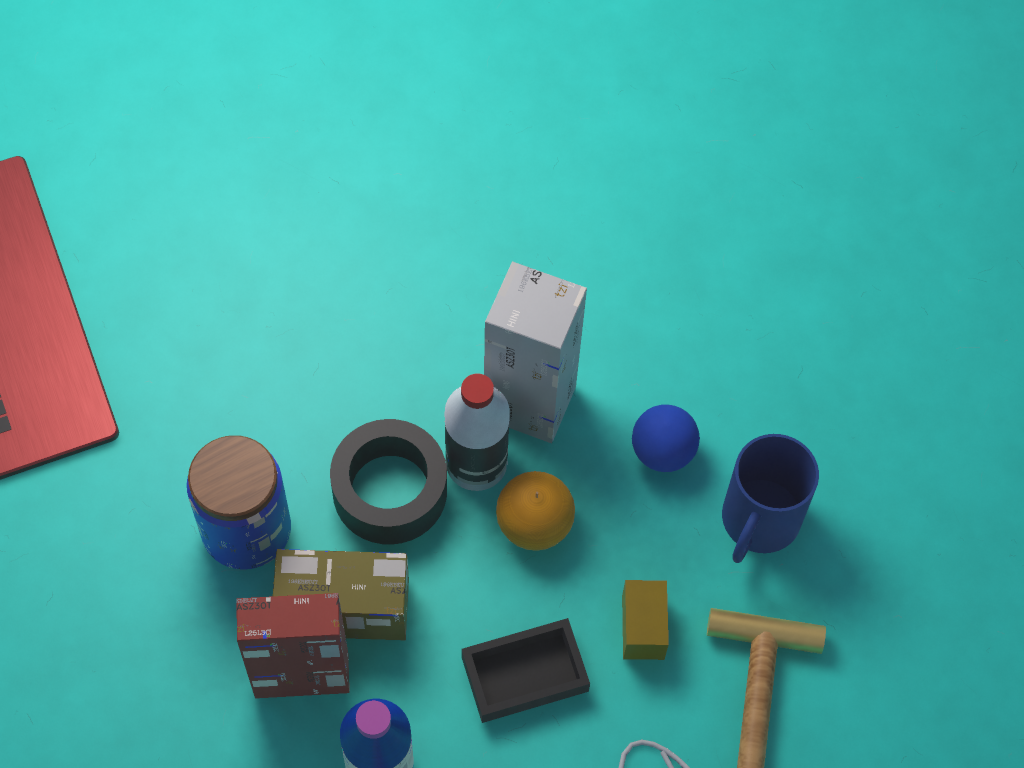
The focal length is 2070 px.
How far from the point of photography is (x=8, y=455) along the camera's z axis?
2.04 metres

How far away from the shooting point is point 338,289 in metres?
2.13

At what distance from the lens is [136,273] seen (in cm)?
213.8

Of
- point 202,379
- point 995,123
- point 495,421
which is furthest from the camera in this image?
point 995,123

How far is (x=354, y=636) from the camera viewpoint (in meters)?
1.97

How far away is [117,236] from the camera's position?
2.16 m

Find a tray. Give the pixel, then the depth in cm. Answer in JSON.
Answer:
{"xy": [525, 670], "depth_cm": 196.0}

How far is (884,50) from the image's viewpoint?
89.64 inches

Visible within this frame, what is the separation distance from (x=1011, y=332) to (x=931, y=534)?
246 mm

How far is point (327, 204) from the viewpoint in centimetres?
217.8

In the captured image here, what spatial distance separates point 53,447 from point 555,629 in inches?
20.83

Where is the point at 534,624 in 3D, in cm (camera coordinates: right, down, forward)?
(2.2, 23.1, 198.3)

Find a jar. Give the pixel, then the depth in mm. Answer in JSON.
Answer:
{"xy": [239, 502], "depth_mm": 1884}

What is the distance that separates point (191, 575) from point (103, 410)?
19.6 cm

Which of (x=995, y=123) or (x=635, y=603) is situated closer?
(x=635, y=603)

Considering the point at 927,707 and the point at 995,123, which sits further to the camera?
the point at 995,123

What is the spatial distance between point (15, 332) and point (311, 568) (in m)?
0.42

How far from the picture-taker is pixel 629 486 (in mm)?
2047

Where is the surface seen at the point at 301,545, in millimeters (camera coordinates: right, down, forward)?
(-205, 157, 2013)
